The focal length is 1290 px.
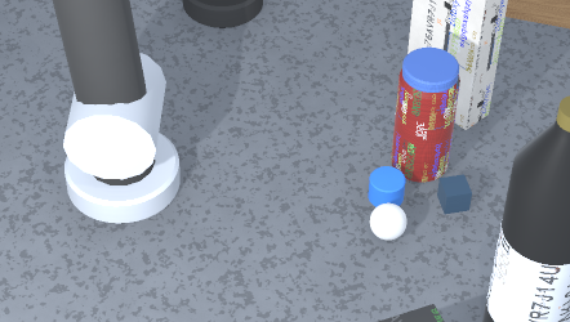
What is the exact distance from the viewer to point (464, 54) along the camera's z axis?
143.3 centimetres

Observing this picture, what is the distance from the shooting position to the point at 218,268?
1354mm

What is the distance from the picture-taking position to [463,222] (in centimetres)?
140.2

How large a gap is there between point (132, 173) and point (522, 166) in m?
0.433

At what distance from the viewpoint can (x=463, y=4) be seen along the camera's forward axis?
1.391m

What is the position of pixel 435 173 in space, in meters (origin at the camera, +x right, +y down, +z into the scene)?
(0.168, 0.014, 1.430)

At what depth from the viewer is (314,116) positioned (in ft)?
4.973

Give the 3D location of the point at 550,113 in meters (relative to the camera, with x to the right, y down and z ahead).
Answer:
(0.316, -0.056, 1.523)

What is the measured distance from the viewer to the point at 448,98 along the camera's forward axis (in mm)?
1350

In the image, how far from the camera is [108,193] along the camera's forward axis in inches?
54.32

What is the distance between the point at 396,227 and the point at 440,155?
108mm

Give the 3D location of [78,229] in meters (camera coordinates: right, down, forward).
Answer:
(-0.222, 0.074, 1.390)

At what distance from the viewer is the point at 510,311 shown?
1.227m

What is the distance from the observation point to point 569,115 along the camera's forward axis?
1.072 metres
